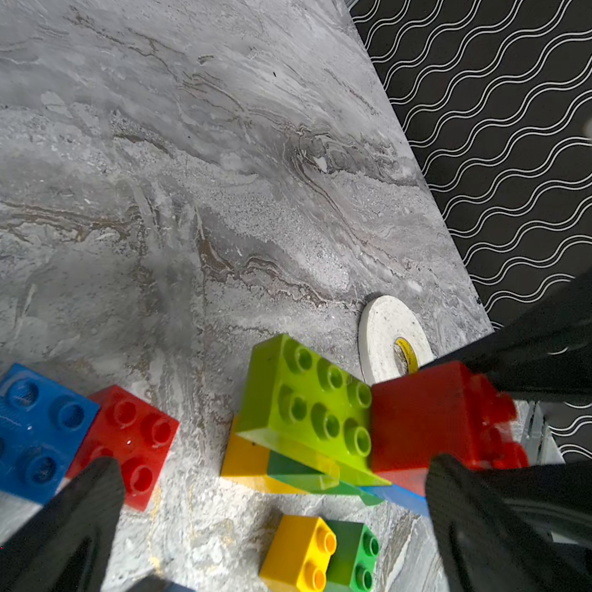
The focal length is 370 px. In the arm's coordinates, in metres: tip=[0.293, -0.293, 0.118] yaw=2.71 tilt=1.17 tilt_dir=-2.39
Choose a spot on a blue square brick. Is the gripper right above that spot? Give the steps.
Blue square brick: at (23, 433)
Going straight down, the gripper lands at: (159, 490)
Offset right in the image ≈ -0.048 m
Offset up in the image ≈ 0.013 m
Image right, in the arm's axes = (cos(yaw), sin(yaw)) = (cos(2.71), sin(2.71)) = (-0.908, 0.418)
Image up, in the arm's axes = (-sin(yaw), cos(yaw)) = (-0.418, -0.908)
Move = offset right · image right + offset up · image up = -0.048 · (-0.908, 0.418) + 0.013 · (-0.418, -0.908) = (0.038, -0.032) m
Goal = tip + move = (0.293, -0.293) + (0.038, -0.032) = (0.331, -0.325) m
Distance to move = √(0.038² + (-0.032)²) = 0.050 m
Lined up (within 0.02 m)? 0.050 ≥ 0.02, so no
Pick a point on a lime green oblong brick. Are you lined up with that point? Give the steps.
Lime green oblong brick: at (308, 404)
Going straight down, the gripper lands at: (159, 490)
Offset right in the image ≈ 0.024 m
Offset up in the image ≈ 0.023 m
Image right, in the arm's axes = (cos(yaw), sin(yaw)) = (cos(2.71), sin(2.71)) = (-0.908, 0.418)
Image up, in the arm's axes = (-sin(yaw), cos(yaw)) = (-0.418, -0.908)
Move = offset right · image right + offset up · image up = 0.024 · (-0.908, 0.418) + 0.023 · (-0.418, -0.908) = (-0.031, -0.011) m
Goal = tip + move = (0.293, -0.293) + (-0.031, -0.011) = (0.262, -0.304) m
Distance to move = √((-0.031)² + (-0.011)²) = 0.033 m
Lined up (within 0.02 m)? 0.033 ≥ 0.02, so no
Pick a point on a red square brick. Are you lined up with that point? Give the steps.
Red square brick: at (128, 438)
Going straight down, the gripper lands at: (159, 490)
Offset right in the image ≈ -0.015 m
Offset up in the image ≈ 0.015 m
Image right, in the arm's axes = (cos(yaw), sin(yaw)) = (cos(2.71), sin(2.71)) = (-0.908, 0.418)
Image up, in the arm's axes = (-sin(yaw), cos(yaw)) = (-0.418, -0.908)
Move = offset right · image right + offset up · image up = -0.015 · (-0.908, 0.418) + 0.015 · (-0.418, -0.908) = (0.007, -0.020) m
Goal = tip + move = (0.293, -0.293) + (0.007, -0.020) = (0.300, -0.313) m
Distance to move = √(0.007² + (-0.020)²) = 0.021 m
Lined up (within 0.02 m)? 0.021 ≥ 0.02, so no
